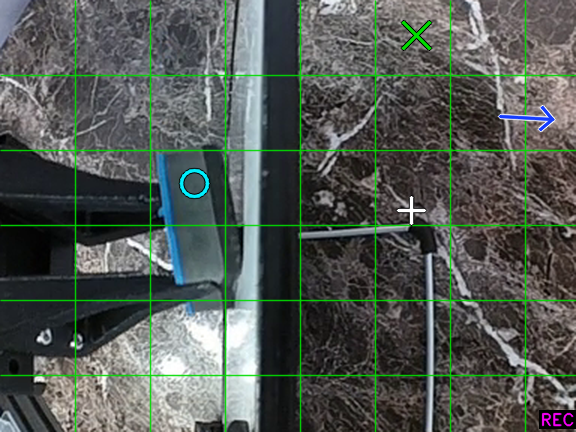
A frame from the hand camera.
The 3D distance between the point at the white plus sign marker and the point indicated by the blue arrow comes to 11.3 cm.
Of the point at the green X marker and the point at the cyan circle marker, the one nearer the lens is the point at the cyan circle marker.
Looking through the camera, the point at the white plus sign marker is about 33.5 cm away.
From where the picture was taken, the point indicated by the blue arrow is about 30.3 cm away.
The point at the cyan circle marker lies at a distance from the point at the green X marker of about 27.0 cm.
